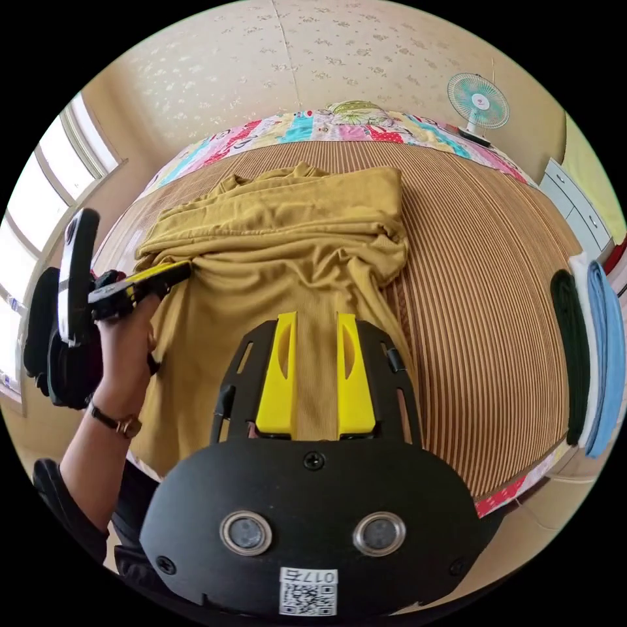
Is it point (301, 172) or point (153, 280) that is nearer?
point (153, 280)

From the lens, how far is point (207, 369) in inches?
7.52

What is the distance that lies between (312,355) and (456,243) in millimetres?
281

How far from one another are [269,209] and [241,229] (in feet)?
0.181

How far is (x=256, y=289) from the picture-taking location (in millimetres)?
221

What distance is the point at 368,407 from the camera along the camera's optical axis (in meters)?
0.066

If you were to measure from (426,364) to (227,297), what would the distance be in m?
0.249

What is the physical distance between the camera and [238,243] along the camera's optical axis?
0.798ft

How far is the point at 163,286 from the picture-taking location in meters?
0.187

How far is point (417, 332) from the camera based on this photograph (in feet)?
0.605

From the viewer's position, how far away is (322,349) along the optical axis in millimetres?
182

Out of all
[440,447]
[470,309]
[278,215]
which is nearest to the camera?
[440,447]

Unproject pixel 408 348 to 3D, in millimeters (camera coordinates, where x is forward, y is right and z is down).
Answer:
(180, 101, 31)

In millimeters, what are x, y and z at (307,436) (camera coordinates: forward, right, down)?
(152, -6, 109)

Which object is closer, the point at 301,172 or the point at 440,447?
the point at 440,447

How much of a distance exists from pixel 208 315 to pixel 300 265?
5.29 inches

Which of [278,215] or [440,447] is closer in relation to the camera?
[440,447]

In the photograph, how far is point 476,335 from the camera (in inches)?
6.71

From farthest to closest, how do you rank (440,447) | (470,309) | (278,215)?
(278,215)
(470,309)
(440,447)

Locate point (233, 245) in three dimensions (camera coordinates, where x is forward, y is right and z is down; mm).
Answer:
(243, -121, -110)

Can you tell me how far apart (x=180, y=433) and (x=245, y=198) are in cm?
37.9

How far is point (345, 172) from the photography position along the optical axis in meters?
0.332

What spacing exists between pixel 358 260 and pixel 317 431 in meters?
0.190
